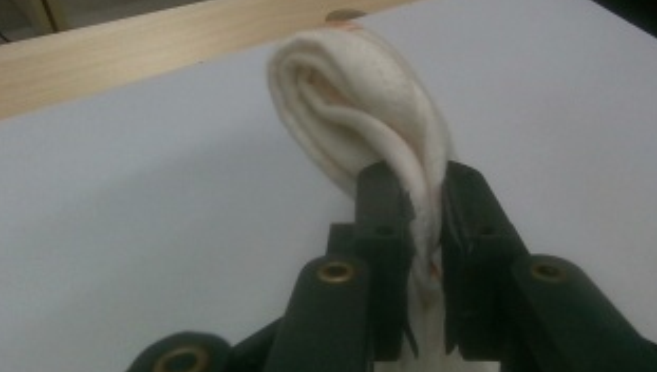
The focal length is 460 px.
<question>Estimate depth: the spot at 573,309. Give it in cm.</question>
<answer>6.0</answer>
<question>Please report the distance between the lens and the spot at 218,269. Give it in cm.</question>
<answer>21.8</answer>
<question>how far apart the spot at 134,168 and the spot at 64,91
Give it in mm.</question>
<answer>103</answer>
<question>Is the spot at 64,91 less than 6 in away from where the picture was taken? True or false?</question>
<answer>false</answer>
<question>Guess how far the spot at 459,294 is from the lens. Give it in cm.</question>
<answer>7.8</answer>
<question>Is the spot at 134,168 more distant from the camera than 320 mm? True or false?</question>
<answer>false</answer>
